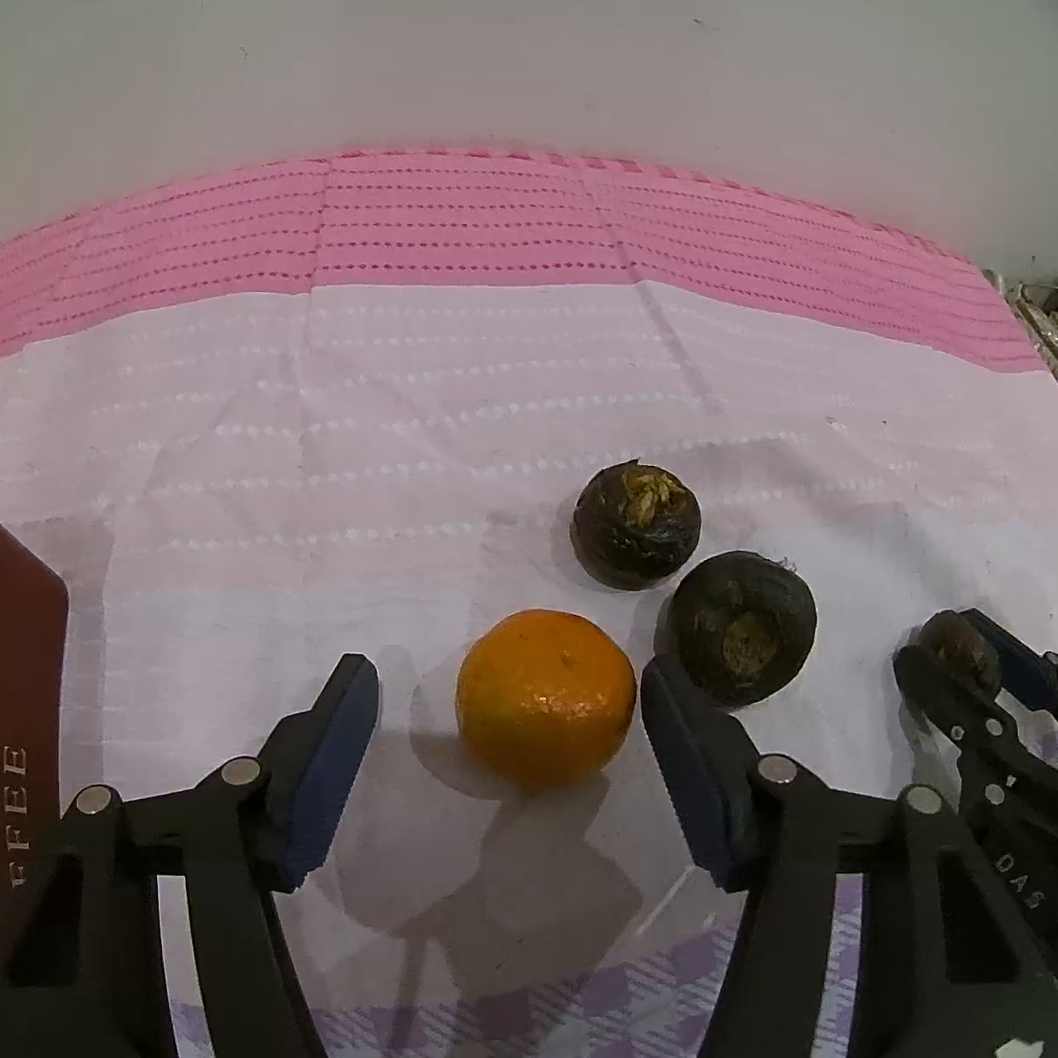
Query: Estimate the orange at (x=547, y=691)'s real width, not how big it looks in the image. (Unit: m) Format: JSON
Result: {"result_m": 0.038}
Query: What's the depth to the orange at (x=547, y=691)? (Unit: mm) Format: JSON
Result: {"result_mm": 102}
